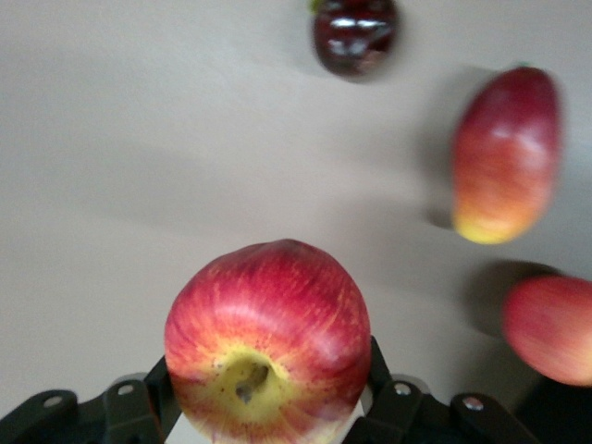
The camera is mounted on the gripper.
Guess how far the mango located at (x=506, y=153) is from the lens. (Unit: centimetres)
22.5 centimetres
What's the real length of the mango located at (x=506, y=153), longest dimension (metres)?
0.116 metres
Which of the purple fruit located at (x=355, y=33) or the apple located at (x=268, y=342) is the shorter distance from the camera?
the apple
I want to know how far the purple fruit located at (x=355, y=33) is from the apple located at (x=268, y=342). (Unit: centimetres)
20.8 centimetres
